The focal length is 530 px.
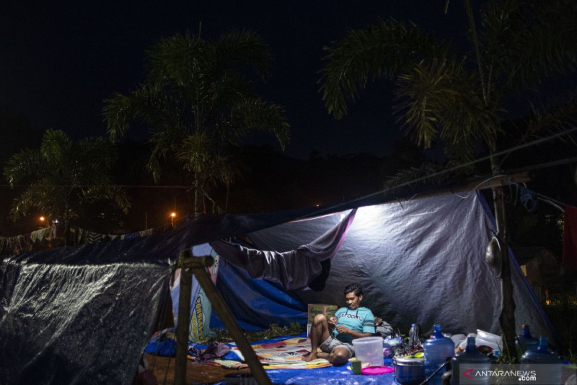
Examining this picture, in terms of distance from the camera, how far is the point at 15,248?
1862 centimetres

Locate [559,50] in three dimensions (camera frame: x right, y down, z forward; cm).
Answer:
(270, -141, 530)

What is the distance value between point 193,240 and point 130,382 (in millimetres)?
1420

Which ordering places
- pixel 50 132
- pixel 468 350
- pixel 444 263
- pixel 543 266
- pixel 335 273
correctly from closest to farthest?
pixel 468 350, pixel 444 263, pixel 335 273, pixel 50 132, pixel 543 266

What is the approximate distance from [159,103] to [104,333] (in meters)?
5.76

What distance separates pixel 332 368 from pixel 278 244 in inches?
138

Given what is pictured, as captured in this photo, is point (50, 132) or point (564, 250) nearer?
point (564, 250)

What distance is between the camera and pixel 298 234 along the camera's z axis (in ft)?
31.7

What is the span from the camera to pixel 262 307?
10.2 m

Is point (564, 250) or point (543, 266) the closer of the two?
point (564, 250)

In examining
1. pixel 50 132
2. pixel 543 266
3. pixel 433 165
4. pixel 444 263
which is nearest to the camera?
pixel 433 165

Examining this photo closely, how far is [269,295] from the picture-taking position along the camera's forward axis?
1031cm

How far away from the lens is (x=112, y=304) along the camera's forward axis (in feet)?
16.8

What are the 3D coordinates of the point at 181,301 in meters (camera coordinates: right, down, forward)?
(-0.84, 0.85, 4.16)

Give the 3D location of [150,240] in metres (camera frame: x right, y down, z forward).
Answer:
(-1.52, 0.53, 5.89)

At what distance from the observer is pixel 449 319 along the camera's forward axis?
7.85 meters

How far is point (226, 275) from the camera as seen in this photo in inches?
398

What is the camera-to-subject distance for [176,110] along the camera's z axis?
10070 mm

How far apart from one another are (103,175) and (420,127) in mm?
11033

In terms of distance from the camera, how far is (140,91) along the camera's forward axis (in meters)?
9.75

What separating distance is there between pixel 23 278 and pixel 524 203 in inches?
241

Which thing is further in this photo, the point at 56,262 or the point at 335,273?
the point at 335,273

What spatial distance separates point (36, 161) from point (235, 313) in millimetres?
7569
